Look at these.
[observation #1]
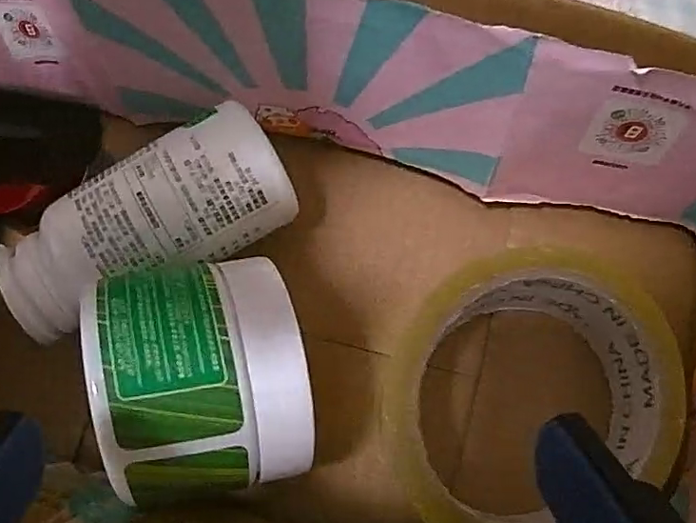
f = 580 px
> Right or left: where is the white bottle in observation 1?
Left
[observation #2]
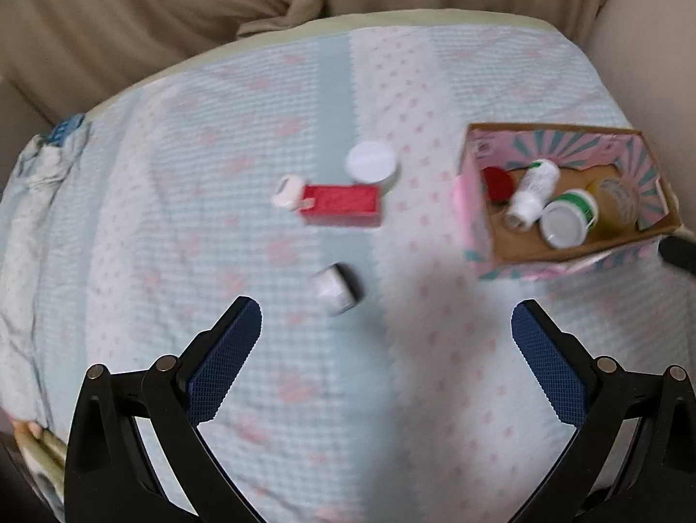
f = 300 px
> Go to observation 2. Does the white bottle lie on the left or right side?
Right
